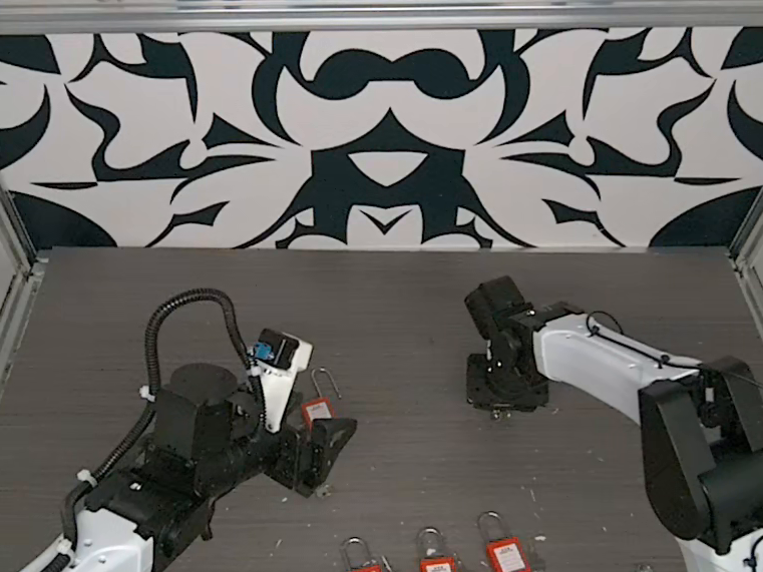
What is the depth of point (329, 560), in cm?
91.3
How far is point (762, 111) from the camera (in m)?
1.103
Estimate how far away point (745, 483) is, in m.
0.593
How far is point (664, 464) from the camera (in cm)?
59.7
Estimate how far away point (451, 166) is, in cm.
117.6
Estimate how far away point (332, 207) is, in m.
1.225
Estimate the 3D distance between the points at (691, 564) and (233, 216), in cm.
86.0
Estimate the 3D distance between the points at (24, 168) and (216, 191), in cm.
28.9
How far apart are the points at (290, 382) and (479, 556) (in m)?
0.360
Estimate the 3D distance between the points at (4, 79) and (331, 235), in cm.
53.5
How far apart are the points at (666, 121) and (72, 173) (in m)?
0.891
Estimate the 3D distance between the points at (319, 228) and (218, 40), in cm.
35.2
